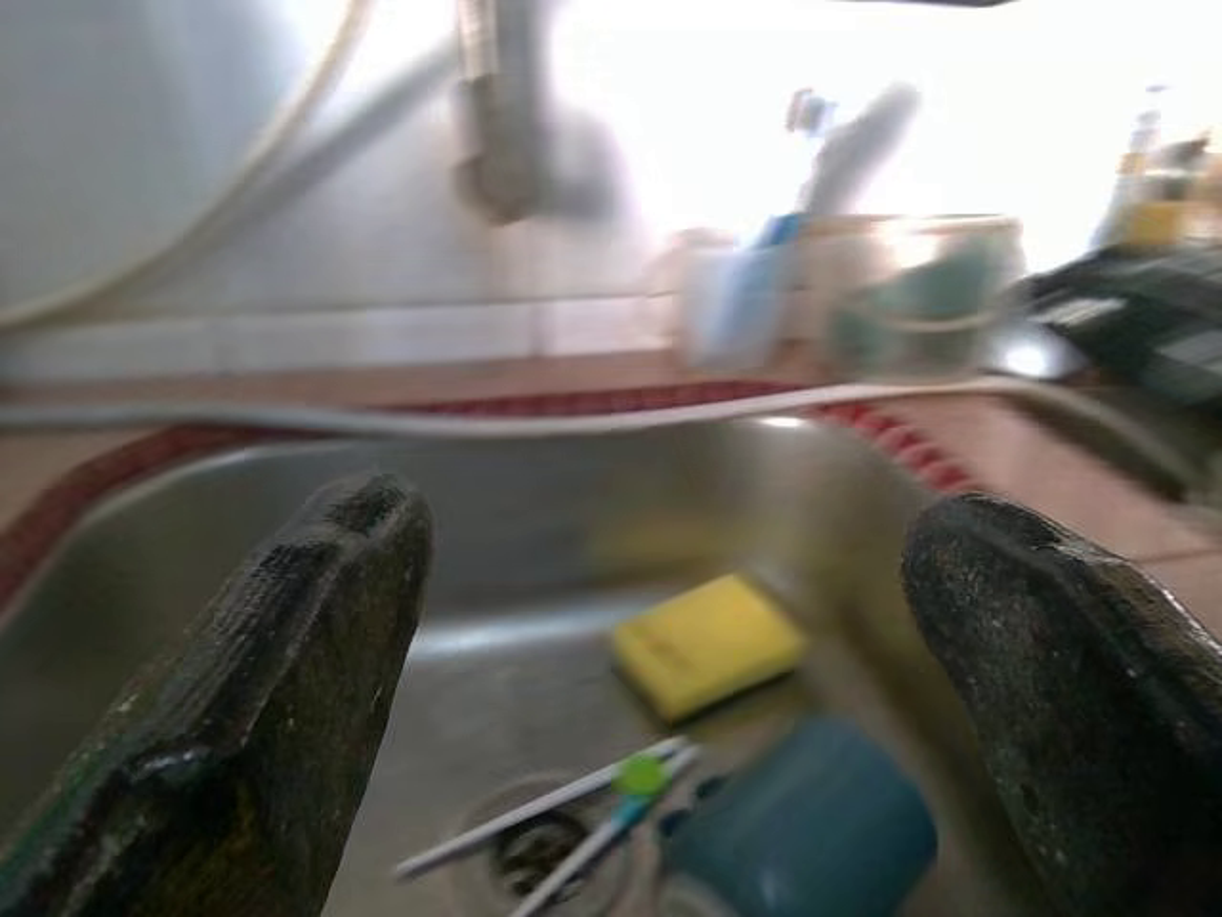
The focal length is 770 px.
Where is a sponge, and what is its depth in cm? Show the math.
Pixel: (715, 640)
Endpoints: (629, 679), (780, 613)
Size in pixels = √((780 − 629)² + (679 − 613)²) = 165 px
Actual size ≈ 10.0 cm
Distance = focal length × actual size ÷ size in pixels = 770 × 10.0 ÷ 165 = 46.7 cm
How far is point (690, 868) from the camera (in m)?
0.28
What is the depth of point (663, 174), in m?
0.47
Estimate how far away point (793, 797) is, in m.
0.30
